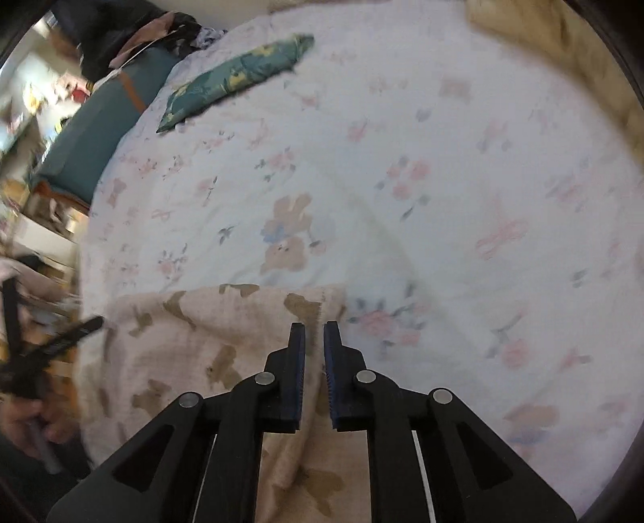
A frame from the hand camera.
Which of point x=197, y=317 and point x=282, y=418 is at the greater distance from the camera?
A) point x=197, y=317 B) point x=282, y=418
A)
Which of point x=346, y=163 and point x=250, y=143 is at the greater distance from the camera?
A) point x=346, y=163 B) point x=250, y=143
B)
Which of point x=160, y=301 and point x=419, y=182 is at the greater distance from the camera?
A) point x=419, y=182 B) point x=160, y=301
B)
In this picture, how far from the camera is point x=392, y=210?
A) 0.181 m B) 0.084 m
A)
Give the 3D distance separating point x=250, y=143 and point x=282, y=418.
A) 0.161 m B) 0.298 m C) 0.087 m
B)
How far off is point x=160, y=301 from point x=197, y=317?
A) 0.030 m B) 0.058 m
B)
